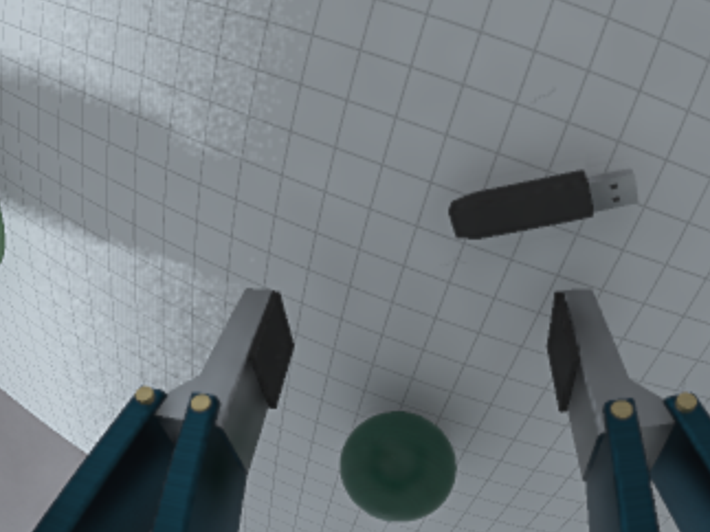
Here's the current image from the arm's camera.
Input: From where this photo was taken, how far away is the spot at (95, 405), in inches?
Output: Around 10.6 inches
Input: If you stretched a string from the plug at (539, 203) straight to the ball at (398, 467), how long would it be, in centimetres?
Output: Around 9.1 centimetres
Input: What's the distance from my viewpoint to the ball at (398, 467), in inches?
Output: Around 6.1 inches
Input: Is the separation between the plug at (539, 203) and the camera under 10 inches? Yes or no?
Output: Yes
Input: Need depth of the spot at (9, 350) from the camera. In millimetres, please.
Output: Around 285 millimetres
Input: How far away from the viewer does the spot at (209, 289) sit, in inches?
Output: Around 7.4 inches
